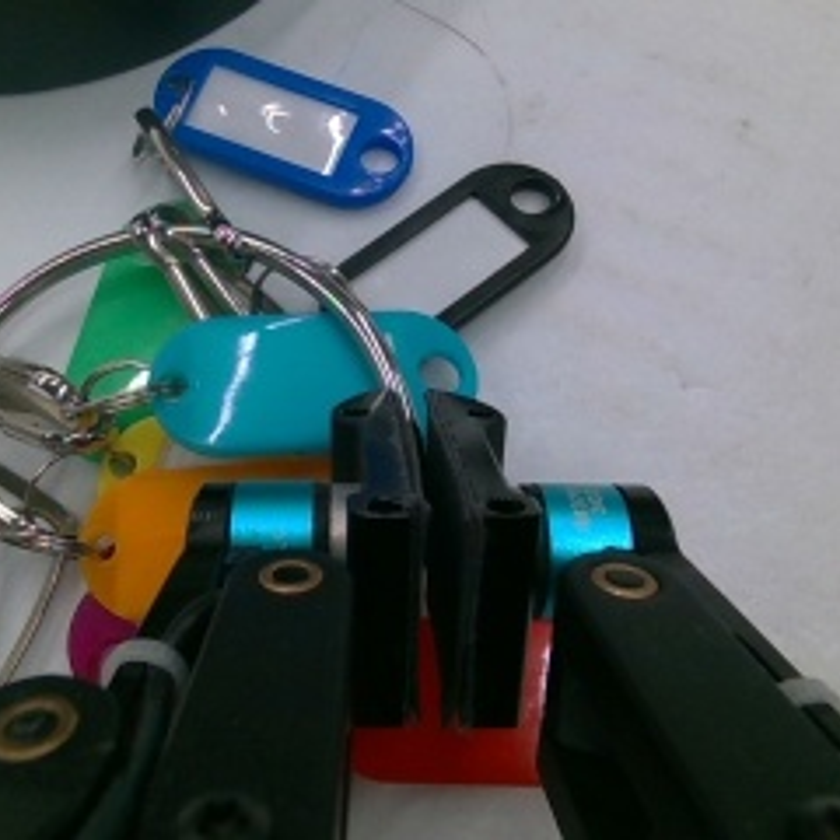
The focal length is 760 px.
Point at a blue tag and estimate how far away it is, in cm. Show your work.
Location: (260, 117)
Edges: (158, 83), (409, 172)
Size in the image = sqrt((409 - 158)**2 + (172 - 83)**2) = 266 px
Real size ~ 5.0 cm
Distance = focal length * real size / size in the image = 760 * 5.0 / 266 = 14.3 cm
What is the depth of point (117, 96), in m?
0.145
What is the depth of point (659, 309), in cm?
12.7
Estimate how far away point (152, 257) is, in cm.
12.4
